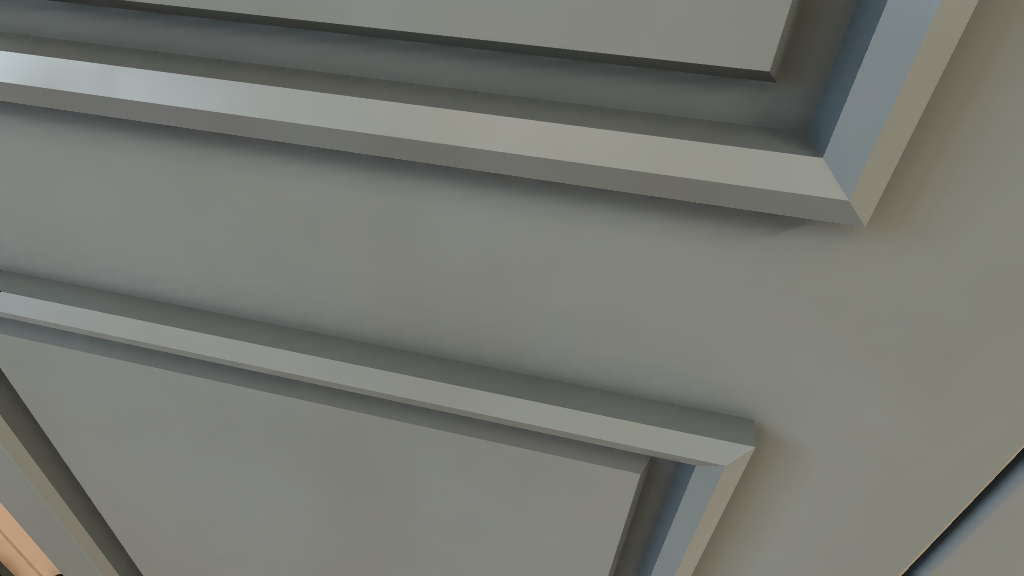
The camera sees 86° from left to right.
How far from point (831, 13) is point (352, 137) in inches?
4.77

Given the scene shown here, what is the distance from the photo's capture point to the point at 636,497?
0.231 m

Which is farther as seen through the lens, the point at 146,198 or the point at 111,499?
the point at 111,499

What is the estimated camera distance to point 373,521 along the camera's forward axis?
28.3cm

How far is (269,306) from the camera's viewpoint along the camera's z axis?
0.219 m

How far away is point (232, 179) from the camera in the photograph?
187 millimetres

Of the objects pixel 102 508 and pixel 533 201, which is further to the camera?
pixel 102 508

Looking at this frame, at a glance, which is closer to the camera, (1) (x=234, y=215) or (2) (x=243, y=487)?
(1) (x=234, y=215)

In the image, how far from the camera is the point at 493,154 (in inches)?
5.69

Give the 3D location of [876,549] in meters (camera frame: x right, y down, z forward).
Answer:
(0.148, 0.106, 0.223)

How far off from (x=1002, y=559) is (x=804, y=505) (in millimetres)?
75

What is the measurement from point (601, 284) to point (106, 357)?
23.0 cm

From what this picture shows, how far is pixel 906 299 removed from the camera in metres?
0.159

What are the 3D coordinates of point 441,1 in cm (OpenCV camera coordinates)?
(-1.7, -7.0, 13.3)

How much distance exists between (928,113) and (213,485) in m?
0.346

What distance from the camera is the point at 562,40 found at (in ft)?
0.432

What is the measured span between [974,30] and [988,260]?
6.2 cm

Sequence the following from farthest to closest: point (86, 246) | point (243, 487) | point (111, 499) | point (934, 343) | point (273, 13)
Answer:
1. point (111, 499)
2. point (243, 487)
3. point (86, 246)
4. point (934, 343)
5. point (273, 13)

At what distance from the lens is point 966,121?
0.426 feet

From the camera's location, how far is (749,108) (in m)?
0.138

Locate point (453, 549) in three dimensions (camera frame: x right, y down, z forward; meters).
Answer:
(-0.030, 0.135, 0.281)

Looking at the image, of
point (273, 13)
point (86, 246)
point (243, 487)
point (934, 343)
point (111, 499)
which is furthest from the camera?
point (111, 499)

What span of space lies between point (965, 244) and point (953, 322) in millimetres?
27
